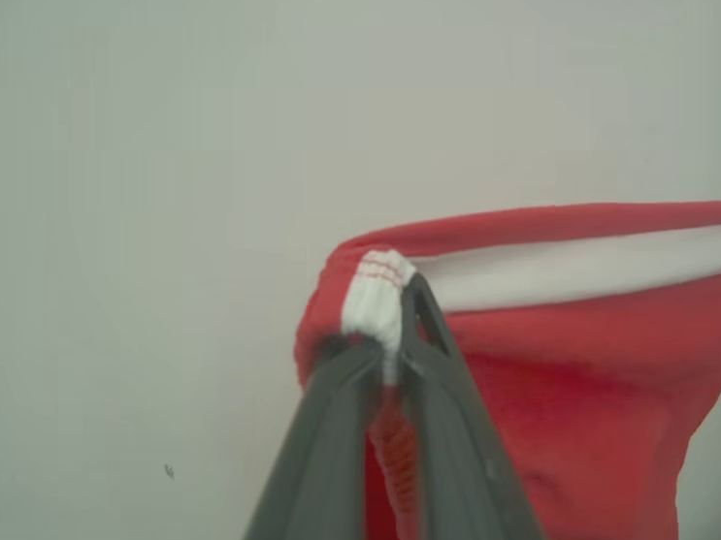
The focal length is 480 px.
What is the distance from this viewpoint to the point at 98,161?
0.924ft

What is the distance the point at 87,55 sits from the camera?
27.6cm

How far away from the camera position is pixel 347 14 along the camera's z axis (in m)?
0.32

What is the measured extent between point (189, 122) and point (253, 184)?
0.05 meters

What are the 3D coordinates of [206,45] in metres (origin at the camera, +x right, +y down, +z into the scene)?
(-0.096, -0.140, 0.292)

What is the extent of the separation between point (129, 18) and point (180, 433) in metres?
0.24

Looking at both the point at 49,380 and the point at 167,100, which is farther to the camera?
the point at 167,100

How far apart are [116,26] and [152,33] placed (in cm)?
2.0

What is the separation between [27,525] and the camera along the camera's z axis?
227 millimetres

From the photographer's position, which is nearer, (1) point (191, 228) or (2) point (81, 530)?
(2) point (81, 530)

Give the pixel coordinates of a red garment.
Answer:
[602,387]

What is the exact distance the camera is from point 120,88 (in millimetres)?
282

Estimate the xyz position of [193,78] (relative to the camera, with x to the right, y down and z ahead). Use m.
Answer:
(-0.104, -0.120, 0.293)

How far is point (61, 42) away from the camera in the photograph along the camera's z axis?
27.1 cm

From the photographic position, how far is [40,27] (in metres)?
0.27

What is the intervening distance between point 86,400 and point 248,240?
130mm

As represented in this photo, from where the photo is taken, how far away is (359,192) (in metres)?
0.34
